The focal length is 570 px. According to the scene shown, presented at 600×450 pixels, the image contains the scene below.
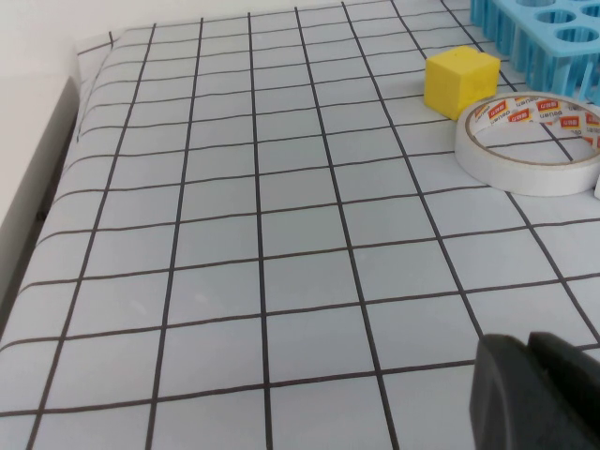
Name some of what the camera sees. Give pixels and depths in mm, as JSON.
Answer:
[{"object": "yellow cube", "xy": [458, 80], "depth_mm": 390}, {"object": "tape roll", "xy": [526, 169], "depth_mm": 331}]

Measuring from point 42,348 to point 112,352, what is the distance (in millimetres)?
36

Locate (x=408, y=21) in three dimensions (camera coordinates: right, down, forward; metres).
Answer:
(0.104, -0.209, 0.568)

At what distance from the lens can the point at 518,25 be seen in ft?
1.365

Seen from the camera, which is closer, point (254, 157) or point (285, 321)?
point (285, 321)

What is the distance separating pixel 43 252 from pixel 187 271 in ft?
0.299

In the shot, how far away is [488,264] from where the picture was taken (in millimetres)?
299

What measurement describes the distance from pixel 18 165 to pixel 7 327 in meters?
0.250

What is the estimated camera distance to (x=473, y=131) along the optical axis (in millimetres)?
390

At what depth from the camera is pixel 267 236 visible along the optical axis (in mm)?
331

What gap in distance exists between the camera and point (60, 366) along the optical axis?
0.269 meters

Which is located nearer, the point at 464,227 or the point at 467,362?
the point at 467,362

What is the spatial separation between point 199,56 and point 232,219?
259 mm

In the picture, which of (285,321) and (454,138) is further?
(454,138)

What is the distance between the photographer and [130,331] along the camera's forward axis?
28.2 cm

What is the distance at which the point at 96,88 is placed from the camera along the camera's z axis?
50.7 centimetres

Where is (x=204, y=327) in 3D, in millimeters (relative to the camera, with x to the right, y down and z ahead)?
(-48, 47, 281)

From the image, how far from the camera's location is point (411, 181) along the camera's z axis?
1.186 ft
